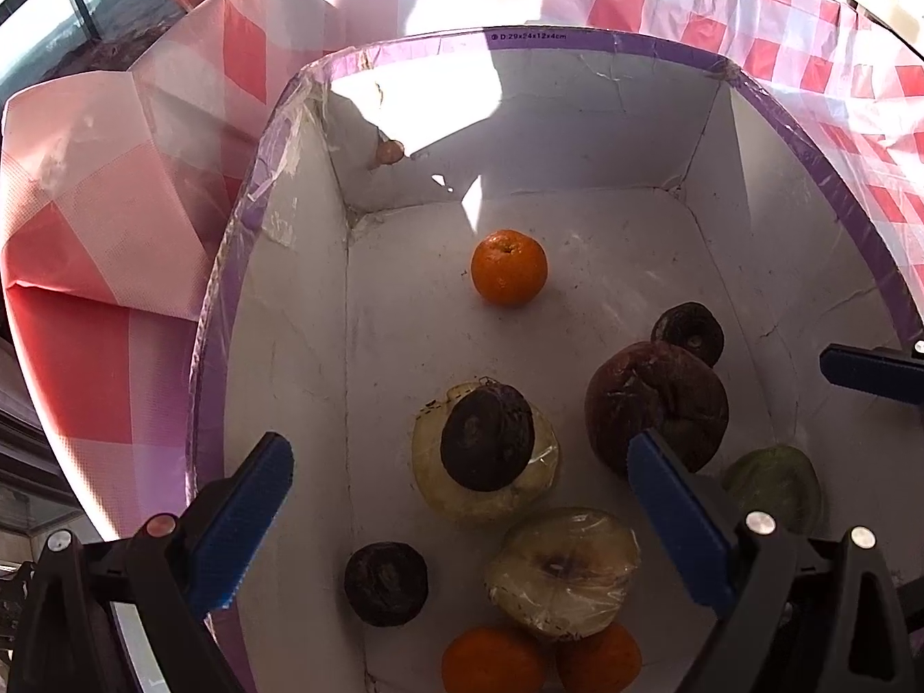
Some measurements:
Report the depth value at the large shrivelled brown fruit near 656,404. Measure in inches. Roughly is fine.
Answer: The z-distance from the camera to the large shrivelled brown fruit near 656,404 is 6in.
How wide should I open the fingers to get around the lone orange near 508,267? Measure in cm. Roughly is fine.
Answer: To fit around the lone orange near 508,267, the fingers should spread 4cm.
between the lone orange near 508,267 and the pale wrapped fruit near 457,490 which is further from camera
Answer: In terms of distance to the camera, between the lone orange near 508,267 and the pale wrapped fruit near 457,490 the larger belongs to the lone orange.
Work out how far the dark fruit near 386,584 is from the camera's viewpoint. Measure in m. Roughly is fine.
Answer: From the lens, the dark fruit near 386,584 is about 0.15m away.
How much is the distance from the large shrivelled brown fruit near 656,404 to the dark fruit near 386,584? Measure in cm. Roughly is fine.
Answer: The dark fruit near 386,584 lies at a distance from the large shrivelled brown fruit near 656,404 of about 13cm.
